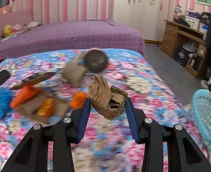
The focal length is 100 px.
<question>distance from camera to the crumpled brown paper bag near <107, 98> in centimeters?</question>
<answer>11 centimetres</answer>
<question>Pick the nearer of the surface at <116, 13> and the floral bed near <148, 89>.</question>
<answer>the floral bed near <148, 89></answer>
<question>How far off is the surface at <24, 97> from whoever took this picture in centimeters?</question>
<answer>16 centimetres</answer>
